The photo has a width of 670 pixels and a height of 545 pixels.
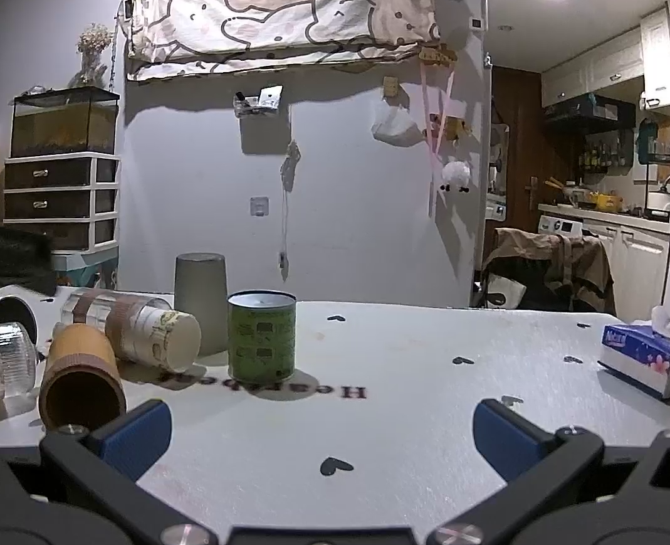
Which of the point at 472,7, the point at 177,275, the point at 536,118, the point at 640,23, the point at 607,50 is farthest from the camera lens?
the point at 536,118

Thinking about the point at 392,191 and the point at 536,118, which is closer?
the point at 392,191

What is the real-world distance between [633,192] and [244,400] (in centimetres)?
308.8

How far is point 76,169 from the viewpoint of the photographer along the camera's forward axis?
1.161 metres

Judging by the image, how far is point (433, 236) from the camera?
1.388 m

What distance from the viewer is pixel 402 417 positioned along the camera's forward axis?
415 millimetres

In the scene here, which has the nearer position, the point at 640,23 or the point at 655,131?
the point at 640,23

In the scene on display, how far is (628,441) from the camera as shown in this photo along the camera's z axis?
34.9 centimetres

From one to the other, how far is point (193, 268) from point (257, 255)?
0.883m

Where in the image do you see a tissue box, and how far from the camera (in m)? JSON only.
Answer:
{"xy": [652, 360], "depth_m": 0.436}

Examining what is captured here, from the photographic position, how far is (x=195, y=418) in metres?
0.390

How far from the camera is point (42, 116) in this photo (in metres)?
1.184

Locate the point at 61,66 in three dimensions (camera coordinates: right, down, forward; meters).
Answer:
(-0.945, -0.724, 1.307)

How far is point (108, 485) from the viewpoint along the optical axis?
0.064 metres

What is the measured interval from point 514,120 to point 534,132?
0.187m

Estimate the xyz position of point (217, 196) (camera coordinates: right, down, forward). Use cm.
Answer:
(-36.0, -23.4, 139.1)

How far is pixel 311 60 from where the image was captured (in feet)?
4.157

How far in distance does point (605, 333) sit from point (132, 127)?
1403 millimetres
